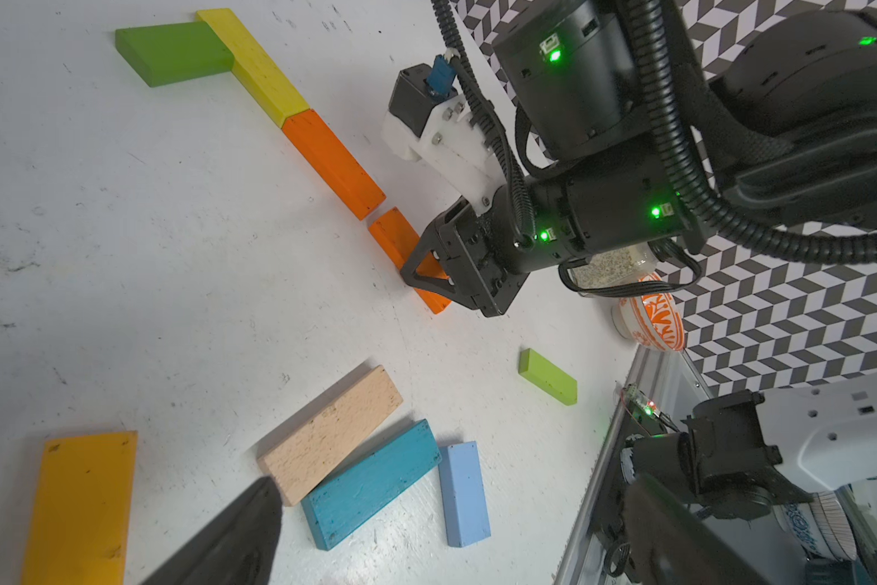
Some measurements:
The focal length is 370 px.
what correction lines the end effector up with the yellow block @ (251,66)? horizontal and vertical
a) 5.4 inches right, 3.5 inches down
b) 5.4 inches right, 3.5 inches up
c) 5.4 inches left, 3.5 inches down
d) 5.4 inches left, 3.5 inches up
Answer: d) 5.4 inches left, 3.5 inches up
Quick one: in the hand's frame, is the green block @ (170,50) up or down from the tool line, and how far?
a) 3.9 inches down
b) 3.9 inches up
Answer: b) 3.9 inches up
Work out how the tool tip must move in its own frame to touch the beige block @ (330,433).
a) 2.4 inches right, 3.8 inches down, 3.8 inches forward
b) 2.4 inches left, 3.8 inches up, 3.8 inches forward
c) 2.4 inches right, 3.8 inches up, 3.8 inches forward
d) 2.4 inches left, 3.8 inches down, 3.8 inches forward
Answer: d) 2.4 inches left, 3.8 inches down, 3.8 inches forward
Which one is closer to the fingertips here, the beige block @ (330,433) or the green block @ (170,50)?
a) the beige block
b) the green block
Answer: a) the beige block
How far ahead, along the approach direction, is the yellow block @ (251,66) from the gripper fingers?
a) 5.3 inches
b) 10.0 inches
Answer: b) 10.0 inches
